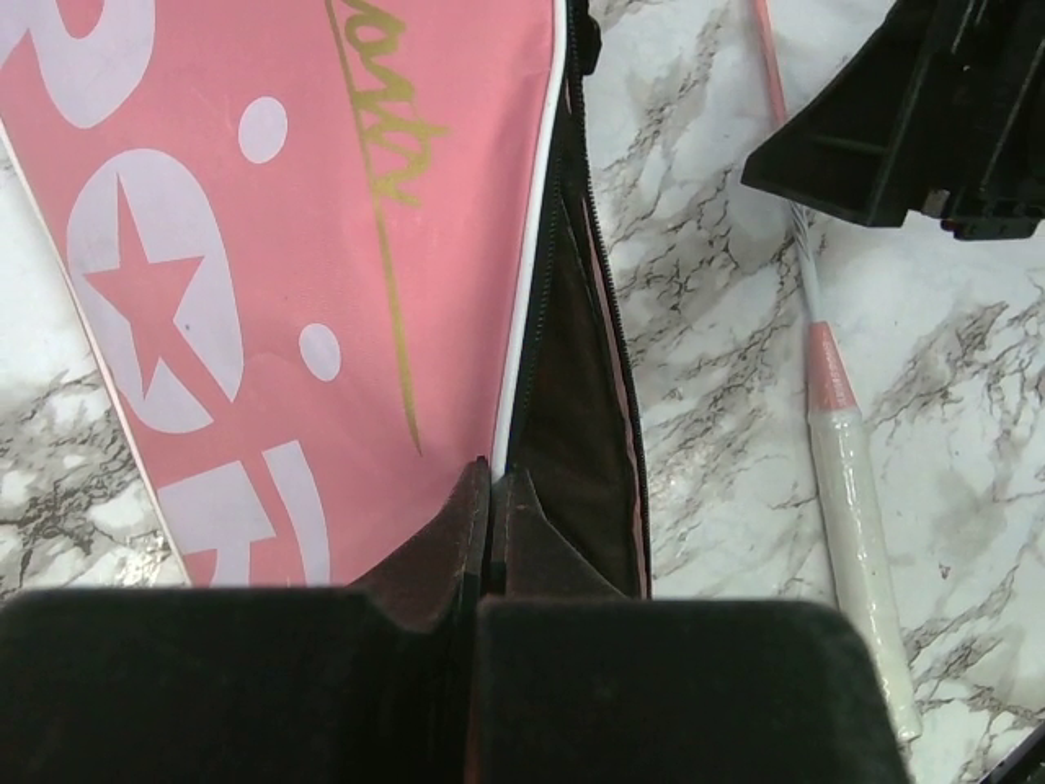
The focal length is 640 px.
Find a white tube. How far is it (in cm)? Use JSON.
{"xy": [846, 494], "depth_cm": 31.6}
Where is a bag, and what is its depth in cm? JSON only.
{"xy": [317, 208], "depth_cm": 19.9}
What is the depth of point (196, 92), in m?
0.222
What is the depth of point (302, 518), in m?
0.224
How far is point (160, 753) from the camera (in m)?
0.029
